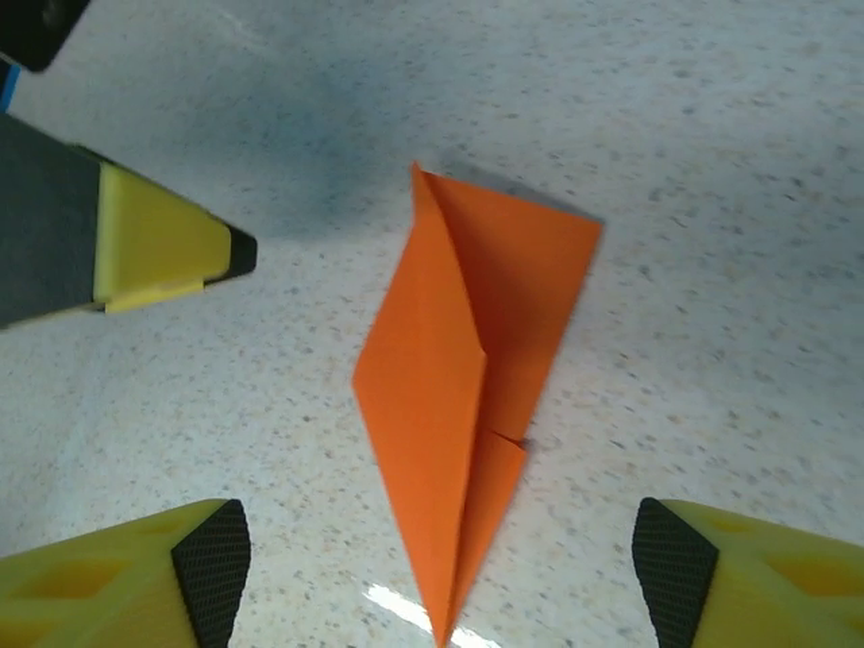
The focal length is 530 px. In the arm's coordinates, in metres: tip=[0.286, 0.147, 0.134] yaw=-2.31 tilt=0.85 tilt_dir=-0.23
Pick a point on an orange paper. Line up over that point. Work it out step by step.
Orange paper: at (454, 363)
Where the gripper would land: (605, 491)
Offset right in the image ≈ -0.048 m
Offset up in the image ≈ 0.050 m
Image right, in the arm's axes = (cos(yaw), sin(yaw)) = (cos(-2.31), sin(-2.31)) = (-0.674, -0.739)
Image up, in the arm's axes = (-sin(yaw), cos(yaw)) = (0.739, -0.674)
Move = offset right × image right + offset up × image up = -0.048 × (-0.674, -0.739) + 0.050 × (0.739, -0.674) = (0.069, 0.002) m
New position = tip + move = (0.286, 0.147) + (0.069, 0.002) = (0.355, 0.149) m
Length of the move = √(0.069² + 0.002²) = 0.069 m
Lined up to begin with (within 0.02 m)? 0.069 ≥ 0.02, so no
